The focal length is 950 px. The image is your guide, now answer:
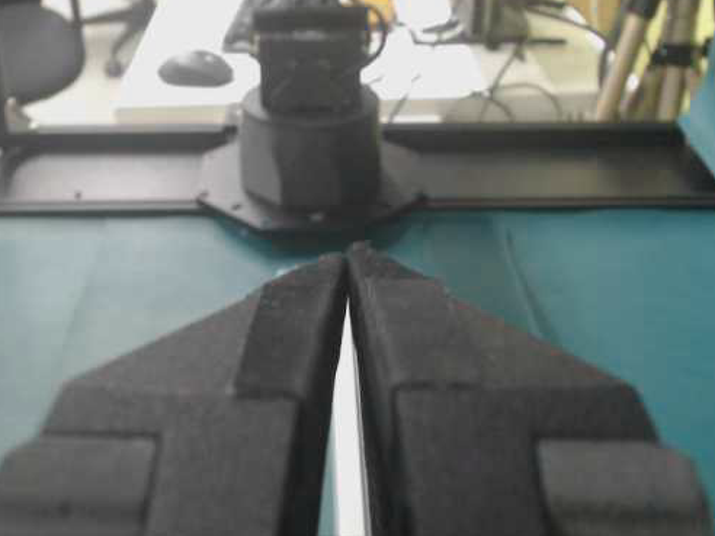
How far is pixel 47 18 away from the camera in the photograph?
1.883 m

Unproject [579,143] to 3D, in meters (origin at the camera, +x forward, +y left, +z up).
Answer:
(0.872, -0.202, 0.114)

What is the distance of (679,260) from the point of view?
0.723m

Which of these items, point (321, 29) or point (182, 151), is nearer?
point (321, 29)

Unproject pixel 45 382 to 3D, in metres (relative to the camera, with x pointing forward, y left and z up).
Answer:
(0.577, 0.193, -0.071)

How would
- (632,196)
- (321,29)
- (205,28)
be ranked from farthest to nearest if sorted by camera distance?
(205,28)
(632,196)
(321,29)

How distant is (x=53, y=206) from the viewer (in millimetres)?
735

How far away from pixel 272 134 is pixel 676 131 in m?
0.414

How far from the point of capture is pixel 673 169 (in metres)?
0.837

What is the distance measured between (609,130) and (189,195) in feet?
1.274

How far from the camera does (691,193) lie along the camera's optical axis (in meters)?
0.800

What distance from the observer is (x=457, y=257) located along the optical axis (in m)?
0.715

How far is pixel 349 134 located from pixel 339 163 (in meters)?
0.023

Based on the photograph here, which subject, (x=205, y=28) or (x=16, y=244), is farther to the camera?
(x=205, y=28)

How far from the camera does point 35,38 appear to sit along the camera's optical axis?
5.868 ft

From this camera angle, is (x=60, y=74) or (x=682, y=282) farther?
(x=60, y=74)

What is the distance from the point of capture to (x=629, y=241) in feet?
2.436

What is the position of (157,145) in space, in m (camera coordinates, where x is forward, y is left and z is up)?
(0.825, 0.176, 0.108)

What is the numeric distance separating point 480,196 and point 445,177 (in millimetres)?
41

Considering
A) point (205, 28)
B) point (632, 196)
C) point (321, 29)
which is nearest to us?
point (321, 29)

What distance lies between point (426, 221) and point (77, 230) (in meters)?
0.275

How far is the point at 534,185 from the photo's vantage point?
79.9 centimetres

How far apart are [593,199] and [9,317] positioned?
1.513 ft
